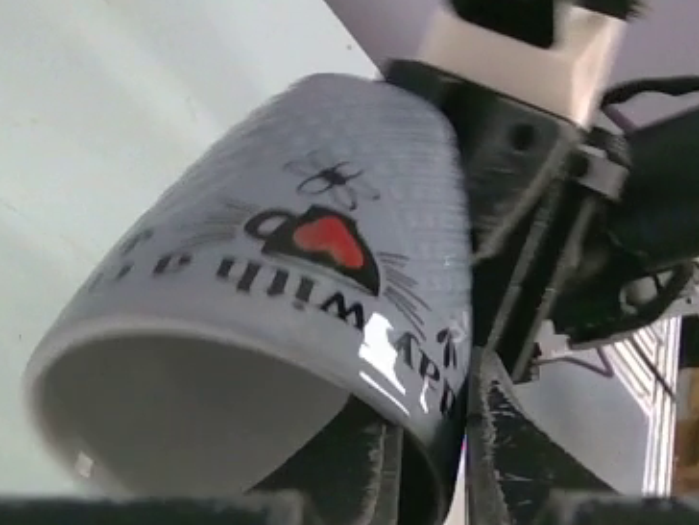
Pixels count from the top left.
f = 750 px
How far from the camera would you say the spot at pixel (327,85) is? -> It's roughly 6.7 inches from the lens.
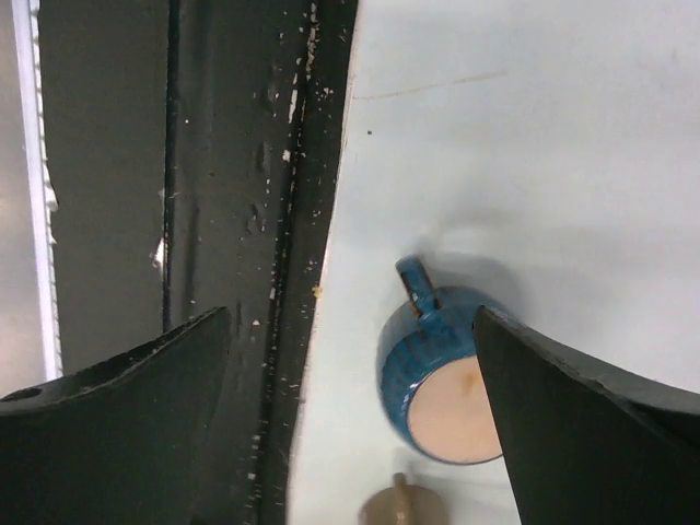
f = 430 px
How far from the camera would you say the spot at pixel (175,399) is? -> It's roughly 4.1 inches from the lens.
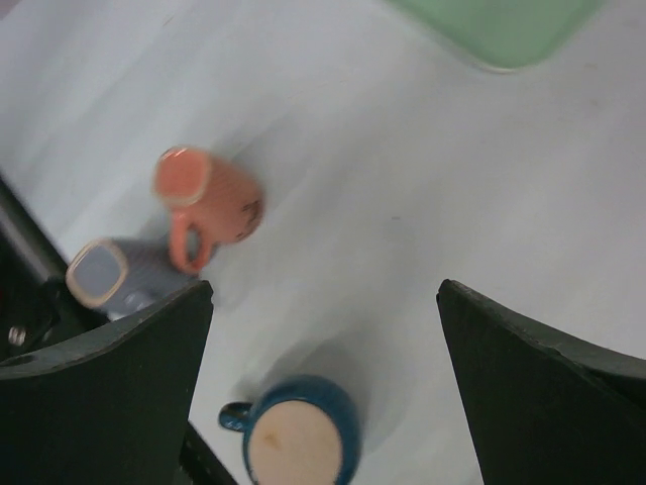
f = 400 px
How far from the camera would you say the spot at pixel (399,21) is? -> It's roughly 14.4 inches from the lens.
